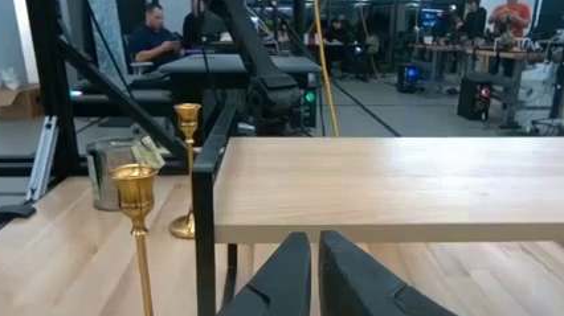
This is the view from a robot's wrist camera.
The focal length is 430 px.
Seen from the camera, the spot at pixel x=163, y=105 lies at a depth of 106.8 centimeters.
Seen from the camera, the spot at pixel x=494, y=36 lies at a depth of 331.2 centimeters.
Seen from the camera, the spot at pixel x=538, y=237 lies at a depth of 23.8 centimeters.
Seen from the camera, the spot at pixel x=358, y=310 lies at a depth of 7.0 centimeters.
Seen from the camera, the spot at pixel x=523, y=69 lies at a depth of 305.5 centimeters.
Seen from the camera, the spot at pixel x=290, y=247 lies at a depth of 9.3 centimeters.
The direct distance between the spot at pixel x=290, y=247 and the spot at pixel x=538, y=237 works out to 20.4 centimeters.
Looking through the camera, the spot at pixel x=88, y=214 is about 59.4 centimeters away.
